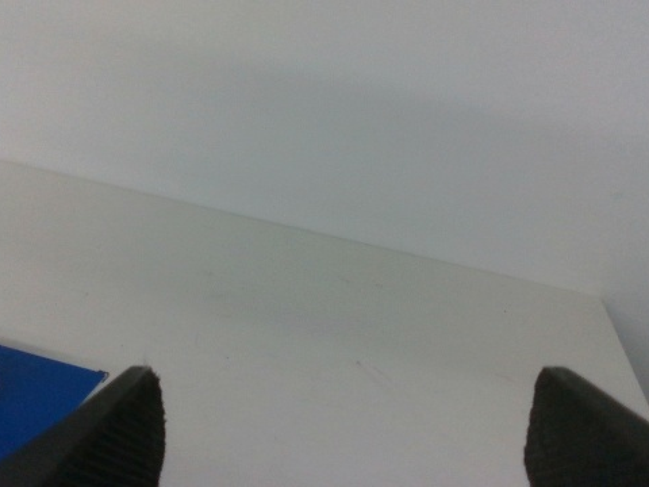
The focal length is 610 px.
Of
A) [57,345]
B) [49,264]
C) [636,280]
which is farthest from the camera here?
[636,280]

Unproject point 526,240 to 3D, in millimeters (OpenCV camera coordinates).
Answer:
(210, -3, 643)

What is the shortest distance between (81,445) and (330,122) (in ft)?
1.847

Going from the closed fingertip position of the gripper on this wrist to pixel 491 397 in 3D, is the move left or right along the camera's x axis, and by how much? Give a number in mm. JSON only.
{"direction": "right", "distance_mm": 120}

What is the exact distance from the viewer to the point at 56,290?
0.502 metres

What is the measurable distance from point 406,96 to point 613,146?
0.202 m

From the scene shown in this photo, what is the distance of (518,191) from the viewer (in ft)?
2.047

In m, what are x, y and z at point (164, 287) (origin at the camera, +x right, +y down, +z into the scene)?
(-0.140, 0.038, 0.530)

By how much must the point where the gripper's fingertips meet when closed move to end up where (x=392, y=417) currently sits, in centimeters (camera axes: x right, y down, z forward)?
(4.3, 8.7, 30.2)

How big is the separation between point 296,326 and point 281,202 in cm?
19.9

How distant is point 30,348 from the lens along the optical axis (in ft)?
1.400

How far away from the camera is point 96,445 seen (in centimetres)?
8.4

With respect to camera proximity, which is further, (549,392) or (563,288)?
(563,288)

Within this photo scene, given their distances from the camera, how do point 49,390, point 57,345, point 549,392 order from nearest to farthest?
point 549,392
point 49,390
point 57,345

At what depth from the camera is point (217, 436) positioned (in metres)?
0.378

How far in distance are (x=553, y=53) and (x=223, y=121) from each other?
32.6 centimetres

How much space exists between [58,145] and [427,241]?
42.0 centimetres

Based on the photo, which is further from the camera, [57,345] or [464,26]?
[464,26]

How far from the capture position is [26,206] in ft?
2.094

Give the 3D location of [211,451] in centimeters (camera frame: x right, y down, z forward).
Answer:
(-6.8, 12.5, 36.7)

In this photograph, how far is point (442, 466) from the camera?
1.270ft

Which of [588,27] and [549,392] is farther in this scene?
[588,27]

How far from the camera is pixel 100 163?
677mm

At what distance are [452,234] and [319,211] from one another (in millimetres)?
143

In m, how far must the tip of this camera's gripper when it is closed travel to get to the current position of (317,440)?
0.287

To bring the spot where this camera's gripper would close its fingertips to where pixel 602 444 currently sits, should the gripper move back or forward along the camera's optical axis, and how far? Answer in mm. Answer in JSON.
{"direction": "back", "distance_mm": 25}

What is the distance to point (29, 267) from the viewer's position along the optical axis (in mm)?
530
